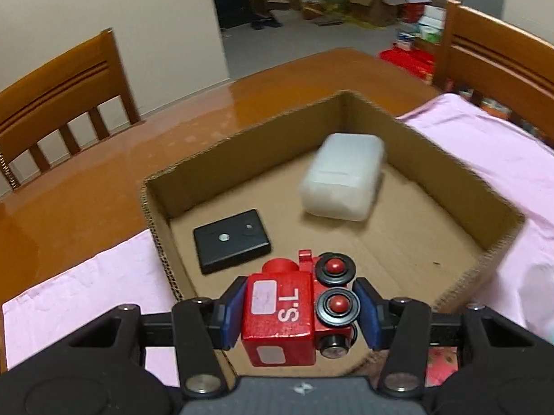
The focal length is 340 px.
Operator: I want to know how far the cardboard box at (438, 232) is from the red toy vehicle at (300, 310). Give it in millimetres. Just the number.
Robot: 213
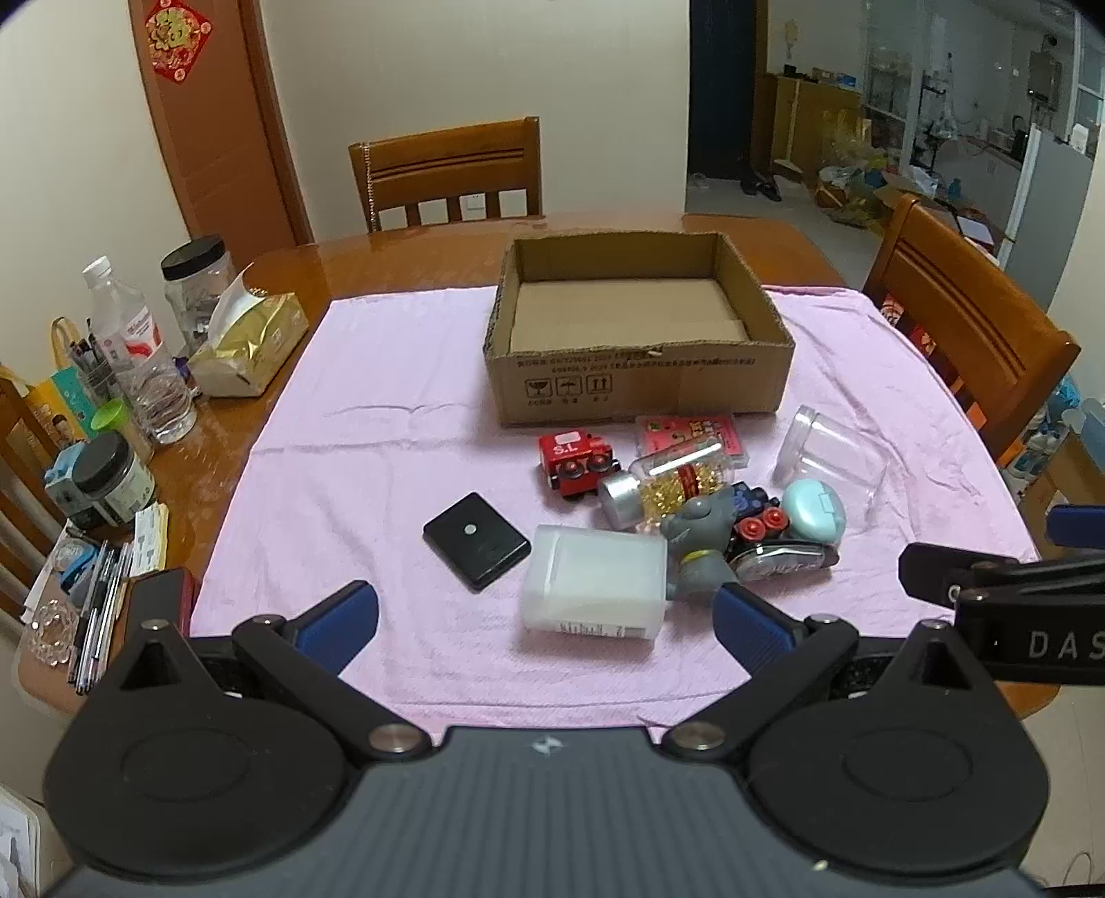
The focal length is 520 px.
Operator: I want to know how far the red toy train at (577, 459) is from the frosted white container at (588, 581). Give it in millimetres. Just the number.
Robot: 109
